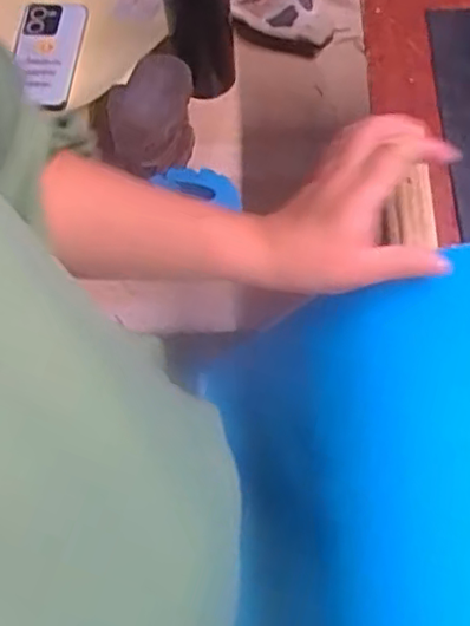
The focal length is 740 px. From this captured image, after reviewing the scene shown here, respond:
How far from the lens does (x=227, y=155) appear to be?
0.909 m

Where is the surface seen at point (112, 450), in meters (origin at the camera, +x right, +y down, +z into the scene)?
(-0.041, 0.046, 0.250)

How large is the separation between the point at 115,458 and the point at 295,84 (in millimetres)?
794

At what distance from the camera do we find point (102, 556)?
0.784ft

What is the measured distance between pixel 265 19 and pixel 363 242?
562 millimetres

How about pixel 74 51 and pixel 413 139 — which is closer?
pixel 413 139

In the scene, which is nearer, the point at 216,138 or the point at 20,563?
the point at 20,563

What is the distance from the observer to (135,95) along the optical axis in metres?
0.841

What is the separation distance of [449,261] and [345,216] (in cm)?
7.4

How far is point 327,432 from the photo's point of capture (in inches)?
19.74

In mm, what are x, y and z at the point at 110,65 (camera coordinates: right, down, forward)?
(-162, -322, 967)

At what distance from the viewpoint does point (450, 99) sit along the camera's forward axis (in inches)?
22.50

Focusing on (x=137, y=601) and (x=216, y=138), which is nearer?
(x=137, y=601)

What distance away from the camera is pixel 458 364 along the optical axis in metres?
0.449

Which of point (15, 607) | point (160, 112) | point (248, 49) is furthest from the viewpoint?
point (248, 49)

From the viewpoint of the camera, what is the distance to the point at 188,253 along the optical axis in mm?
474

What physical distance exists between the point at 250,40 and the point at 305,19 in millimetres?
80

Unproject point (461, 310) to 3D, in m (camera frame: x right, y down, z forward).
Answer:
(0.141, -0.002, 0.456)

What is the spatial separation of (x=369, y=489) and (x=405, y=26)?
1.253 ft

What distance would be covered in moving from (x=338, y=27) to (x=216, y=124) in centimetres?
20.3

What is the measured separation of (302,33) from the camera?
0.899 metres

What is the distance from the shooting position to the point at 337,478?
1.645 ft

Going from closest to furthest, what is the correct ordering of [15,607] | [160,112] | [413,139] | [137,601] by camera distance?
1. [15,607]
2. [137,601]
3. [413,139]
4. [160,112]
